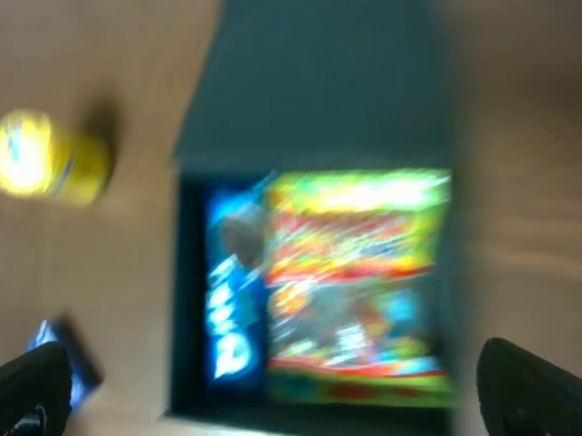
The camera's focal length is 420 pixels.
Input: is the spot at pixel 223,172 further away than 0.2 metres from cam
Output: yep
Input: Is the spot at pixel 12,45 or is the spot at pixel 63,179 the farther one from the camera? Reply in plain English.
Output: Of the spot at pixel 12,45 and the spot at pixel 63,179, the more remote from the camera is the spot at pixel 12,45.
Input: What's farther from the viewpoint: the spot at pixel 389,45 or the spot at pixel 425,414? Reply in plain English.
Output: Measured from the camera, the farther of the spot at pixel 389,45 and the spot at pixel 425,414 is the spot at pixel 389,45.
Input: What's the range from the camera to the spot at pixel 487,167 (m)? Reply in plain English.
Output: The distance from the camera to the spot at pixel 487,167 is 0.342 metres.
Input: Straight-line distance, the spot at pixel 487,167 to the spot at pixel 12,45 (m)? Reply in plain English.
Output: Between the spot at pixel 487,167 and the spot at pixel 12,45, the distance is 0.532 metres.
